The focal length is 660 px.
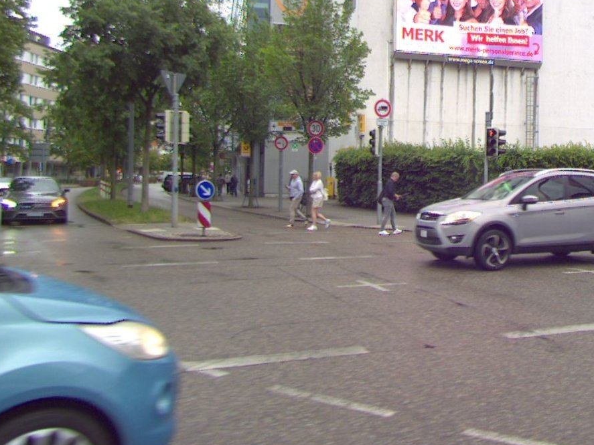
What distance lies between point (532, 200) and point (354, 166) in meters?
22.1

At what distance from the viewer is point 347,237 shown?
15.7 meters

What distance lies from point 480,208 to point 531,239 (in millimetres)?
1055

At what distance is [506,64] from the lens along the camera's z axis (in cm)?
3800

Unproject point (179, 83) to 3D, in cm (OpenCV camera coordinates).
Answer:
(-357, -416, 2140)

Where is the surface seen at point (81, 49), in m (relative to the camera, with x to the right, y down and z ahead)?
(-6.04, -4.80, 20.15)

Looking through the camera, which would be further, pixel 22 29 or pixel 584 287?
pixel 22 29

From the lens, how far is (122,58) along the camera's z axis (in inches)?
820

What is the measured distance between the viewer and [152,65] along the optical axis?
73.5 feet

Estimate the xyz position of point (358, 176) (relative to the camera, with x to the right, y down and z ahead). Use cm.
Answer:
(288, -205, 3088)

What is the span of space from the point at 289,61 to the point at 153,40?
511 centimetres

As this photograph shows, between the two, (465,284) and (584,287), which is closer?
(584,287)

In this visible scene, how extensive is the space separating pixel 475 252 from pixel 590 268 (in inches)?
103

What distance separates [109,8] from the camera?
21.1 meters

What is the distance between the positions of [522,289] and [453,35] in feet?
102

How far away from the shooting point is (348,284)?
8882mm

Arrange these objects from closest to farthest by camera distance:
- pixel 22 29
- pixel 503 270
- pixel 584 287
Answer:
pixel 584 287, pixel 503 270, pixel 22 29

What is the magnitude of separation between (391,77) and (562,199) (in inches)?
1074

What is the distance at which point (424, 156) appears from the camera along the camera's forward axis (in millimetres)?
25196

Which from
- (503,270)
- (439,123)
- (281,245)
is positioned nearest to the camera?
(503,270)

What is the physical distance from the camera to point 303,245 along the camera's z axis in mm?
13558

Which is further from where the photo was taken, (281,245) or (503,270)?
(281,245)

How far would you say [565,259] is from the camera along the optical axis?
11.3 metres
